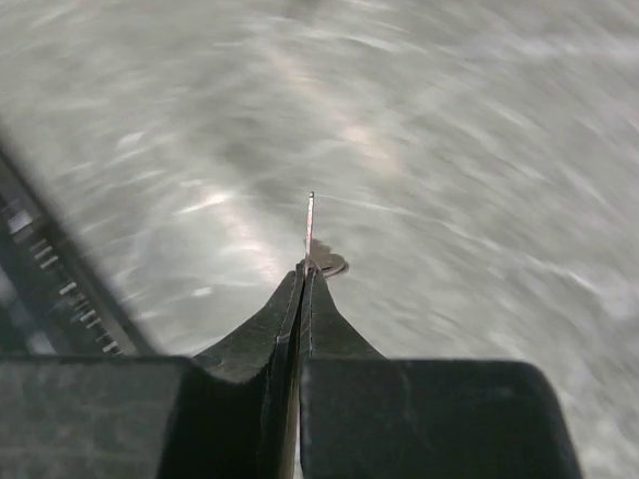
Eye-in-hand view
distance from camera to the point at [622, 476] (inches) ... 12.6
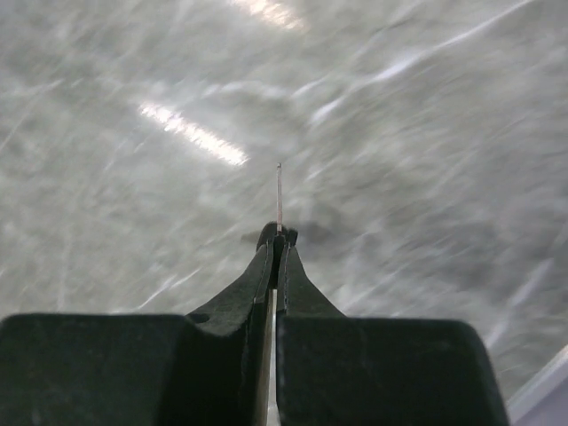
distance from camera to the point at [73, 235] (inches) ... 10.3
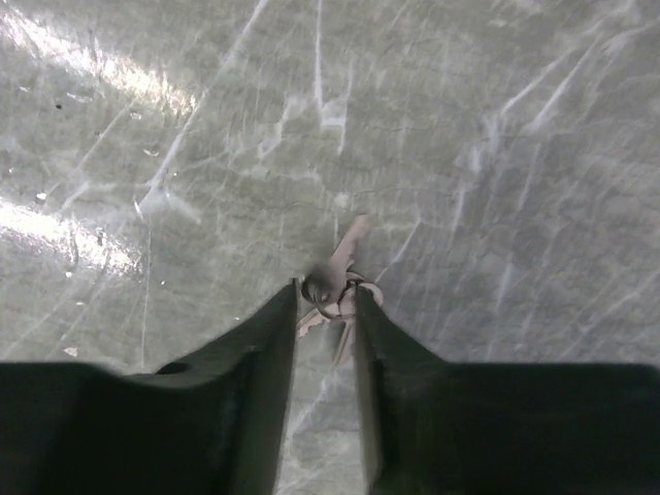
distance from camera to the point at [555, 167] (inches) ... 6.3
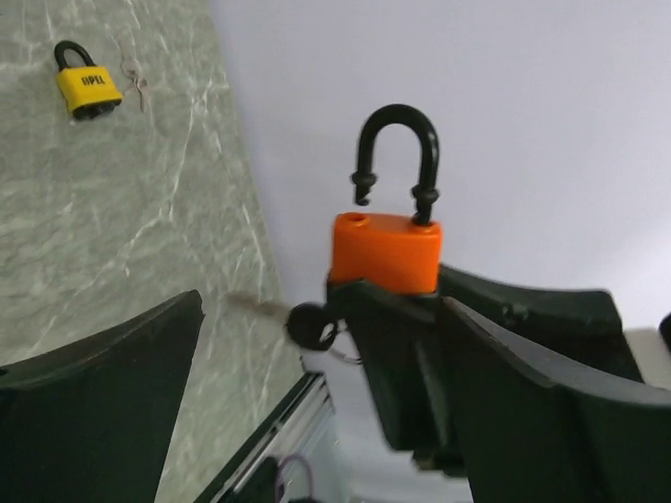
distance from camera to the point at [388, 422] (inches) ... 6.9
